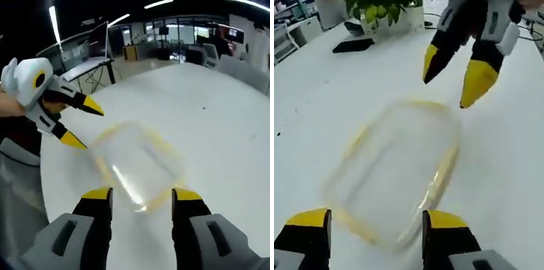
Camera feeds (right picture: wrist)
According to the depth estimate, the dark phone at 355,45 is 24 inches from the camera.
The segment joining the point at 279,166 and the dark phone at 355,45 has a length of 21 inches.
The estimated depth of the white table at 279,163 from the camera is 11 inches.
